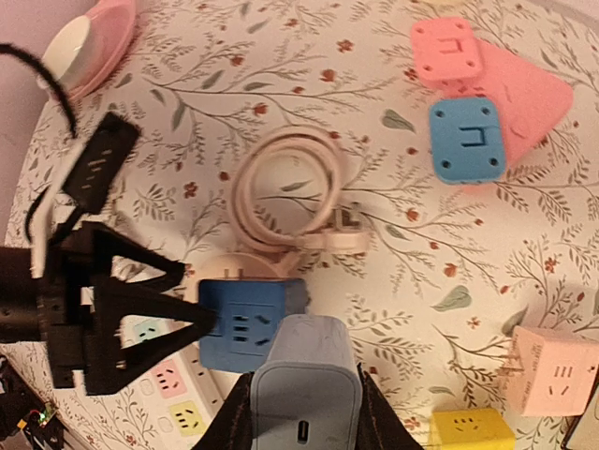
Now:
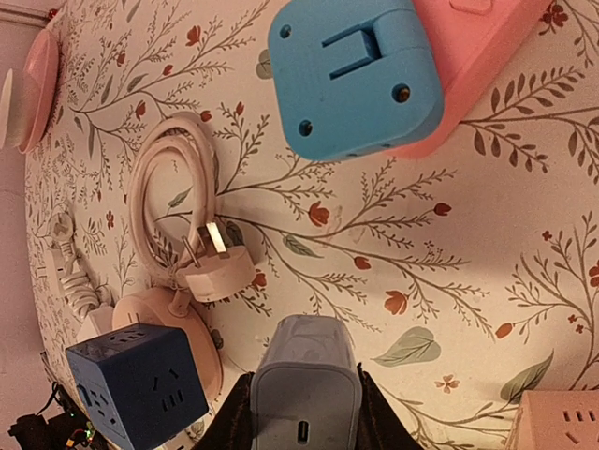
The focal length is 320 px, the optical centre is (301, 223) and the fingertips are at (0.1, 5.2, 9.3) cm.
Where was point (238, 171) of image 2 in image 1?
[357, 178]
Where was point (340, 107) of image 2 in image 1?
[465, 159]
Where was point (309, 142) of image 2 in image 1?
[445, 171]
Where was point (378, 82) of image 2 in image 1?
[483, 154]
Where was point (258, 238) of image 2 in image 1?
[366, 224]
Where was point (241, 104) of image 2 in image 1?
[368, 137]
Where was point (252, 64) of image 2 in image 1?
[378, 114]
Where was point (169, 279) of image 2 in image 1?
[279, 244]
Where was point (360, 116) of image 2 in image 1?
[474, 166]
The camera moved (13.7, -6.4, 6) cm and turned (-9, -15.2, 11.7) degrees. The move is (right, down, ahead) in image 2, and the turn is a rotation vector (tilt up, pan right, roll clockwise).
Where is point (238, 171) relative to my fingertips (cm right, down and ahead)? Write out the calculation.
Match in image 1: (357, 178)
Lens distortion: small
Without the rotation = (357, 178) rotated by (9, 15.2, -11.7) degrees = (437, 98)
Disparity in x = 437 − 238 = 199 px
Pixels from centre = 437 − 301 = 136 px
Depth = (focal length × move right − pixels from centre × move ahead) / disparity = (320 × 13.7 − 136 × 6) / 199 = (4384 − 816) / 199 = 3568 / 199 = 17.9 cm
Right of the camera = (x − centre x) × depth / focal length = (238 − 301) × 17.9 / 320 = -3.5 cm
Down from the camera = (y − centre y) × depth / focal length = (171 − 223) × 17.9 / 320 = -2.9 cm
From the fingertips = (right, down, depth) − fingertips = (-3.5, -2.9, 17.9) − (0.1, 5.2, 9.3) = (-3.6, -8.1, 8.6) cm
Between the fingers? no
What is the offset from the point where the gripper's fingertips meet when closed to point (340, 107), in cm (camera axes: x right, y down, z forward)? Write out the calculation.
Match in image 1: (465, 159)
Lens distortion: too large to triangulate
Depth by eye ≈ 9.6 cm
Right of the camera = (x − centre x) × depth / focal length = (340 − 301) × 9.6 / 320 = 1.2 cm
Down from the camera = (y − centre y) × depth / focal length = (107 − 223) × 9.6 / 320 = -3.5 cm
From the fingertips = (right, down, depth) − fingertips = (1.2, -3.5, 9.6) − (0.1, 5.2, 9.3) = (1.1, -8.7, 0.3) cm
Between the fingers? no
